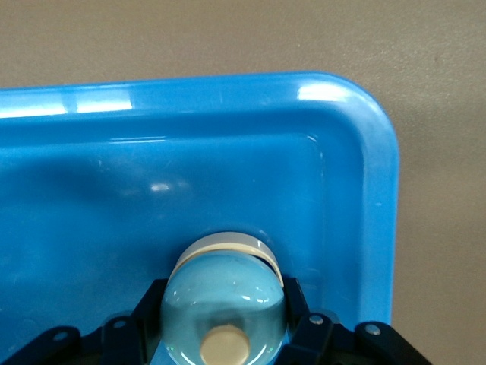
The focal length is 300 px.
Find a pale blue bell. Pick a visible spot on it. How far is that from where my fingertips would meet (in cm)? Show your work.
Where the fingertips would meet: at (225, 290), depth: about 16.4 cm
Pale blue bell: at (225, 293), depth: about 11.7 cm
Ahead = object depth - fingertip depth = 11.7 - 16.4 = -4.7 cm
Right of the fingertips: about 0.3 cm
Down from the fingertips: about -1.6 cm
Distance = sqrt(ahead^2 + right^2 + down^2) = sqrt((-4.7)^2 + 0.3^2 + (-1.6)^2) = 5.0 cm
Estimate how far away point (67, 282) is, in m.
0.166
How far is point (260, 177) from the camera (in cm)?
14.8
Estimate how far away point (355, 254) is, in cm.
12.8
